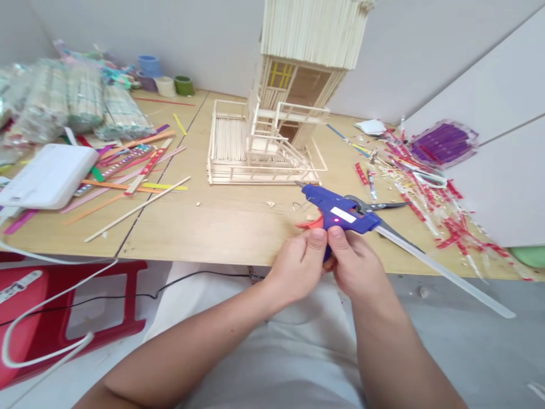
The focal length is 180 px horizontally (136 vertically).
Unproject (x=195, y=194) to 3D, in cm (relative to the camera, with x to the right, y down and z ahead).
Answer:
(-14.0, -2.5, 31.3)

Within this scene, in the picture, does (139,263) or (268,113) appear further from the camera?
(139,263)

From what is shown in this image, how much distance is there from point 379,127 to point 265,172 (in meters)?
0.52

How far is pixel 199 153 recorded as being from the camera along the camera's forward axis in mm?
369

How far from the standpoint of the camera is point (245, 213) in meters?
0.32

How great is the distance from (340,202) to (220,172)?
24.6 centimetres

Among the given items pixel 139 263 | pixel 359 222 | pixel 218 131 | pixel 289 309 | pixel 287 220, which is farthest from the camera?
pixel 139 263

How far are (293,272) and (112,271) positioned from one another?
2.635 feet

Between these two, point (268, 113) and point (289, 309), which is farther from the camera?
point (289, 309)

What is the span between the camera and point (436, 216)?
1.405 feet

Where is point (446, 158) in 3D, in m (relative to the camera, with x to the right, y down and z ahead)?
(0.466, -0.163, 0.504)

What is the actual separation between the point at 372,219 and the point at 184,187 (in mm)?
299

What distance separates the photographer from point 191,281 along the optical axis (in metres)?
0.34

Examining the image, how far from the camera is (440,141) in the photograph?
0.52 m

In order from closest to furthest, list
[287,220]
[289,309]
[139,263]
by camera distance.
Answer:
[287,220] → [289,309] → [139,263]

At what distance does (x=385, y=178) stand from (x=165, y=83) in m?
0.65

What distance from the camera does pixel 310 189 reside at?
235 millimetres

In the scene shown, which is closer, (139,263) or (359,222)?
(359,222)

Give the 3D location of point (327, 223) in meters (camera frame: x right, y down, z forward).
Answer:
(0.065, 0.030, 0.215)

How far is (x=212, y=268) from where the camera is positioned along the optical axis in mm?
369

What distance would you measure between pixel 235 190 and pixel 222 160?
97 mm

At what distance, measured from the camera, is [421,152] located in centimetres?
55.5

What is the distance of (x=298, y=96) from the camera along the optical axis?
405 millimetres
